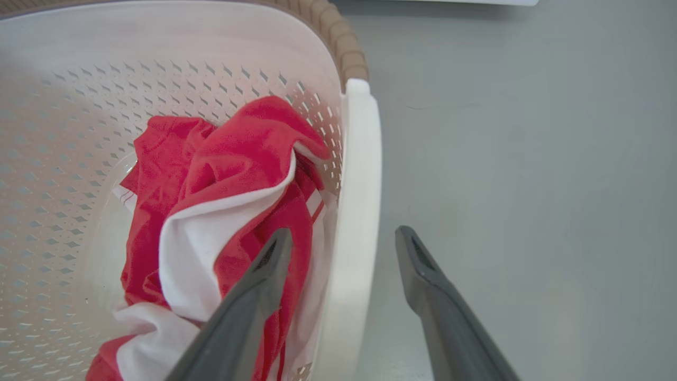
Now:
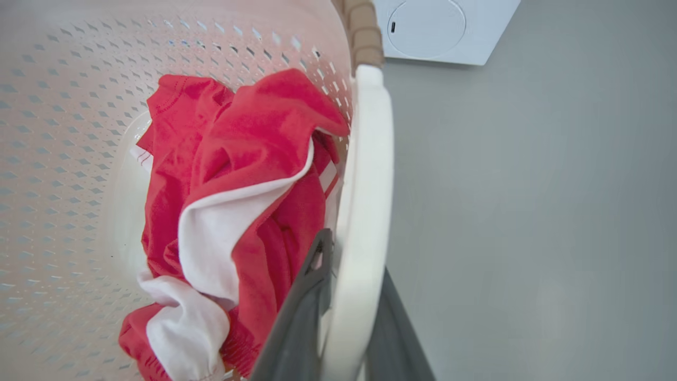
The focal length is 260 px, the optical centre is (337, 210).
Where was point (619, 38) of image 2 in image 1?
out of view
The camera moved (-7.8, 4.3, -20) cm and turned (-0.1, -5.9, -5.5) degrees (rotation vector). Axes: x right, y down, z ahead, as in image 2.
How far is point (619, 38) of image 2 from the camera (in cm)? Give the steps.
Same point in image 1: out of view, so can't triangulate
Estimated depth ≈ 25.1 cm
